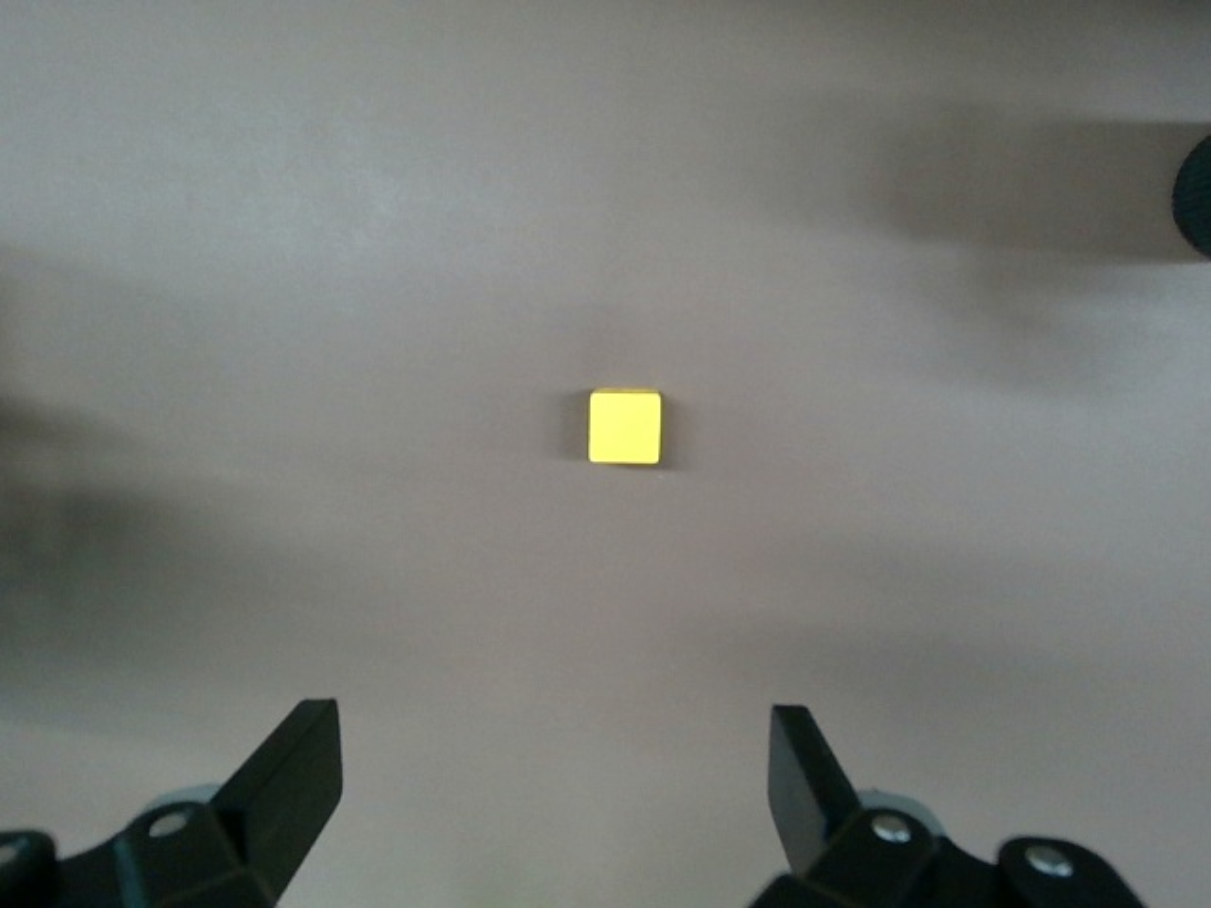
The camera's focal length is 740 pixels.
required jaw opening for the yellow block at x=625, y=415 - 4.9cm.
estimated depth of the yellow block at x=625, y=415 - 51.1cm.
